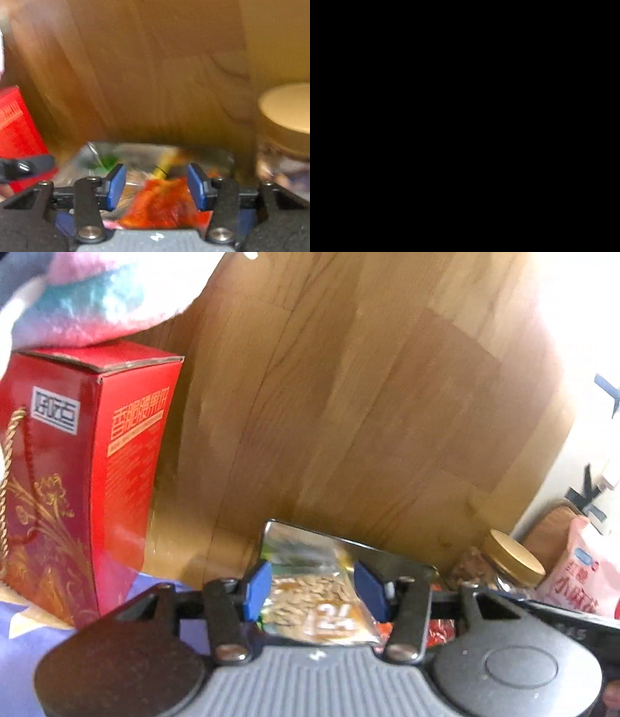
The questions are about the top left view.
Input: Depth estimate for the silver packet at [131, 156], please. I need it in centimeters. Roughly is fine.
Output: 26 cm
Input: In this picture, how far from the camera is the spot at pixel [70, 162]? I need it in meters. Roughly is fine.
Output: 0.25 m
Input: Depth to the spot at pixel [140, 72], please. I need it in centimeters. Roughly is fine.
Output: 23 cm
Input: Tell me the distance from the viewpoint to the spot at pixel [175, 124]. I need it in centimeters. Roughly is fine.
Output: 25 cm
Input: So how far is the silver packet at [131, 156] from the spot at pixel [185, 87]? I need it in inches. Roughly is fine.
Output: 4 in
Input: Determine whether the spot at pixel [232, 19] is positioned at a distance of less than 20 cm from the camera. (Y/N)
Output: Y
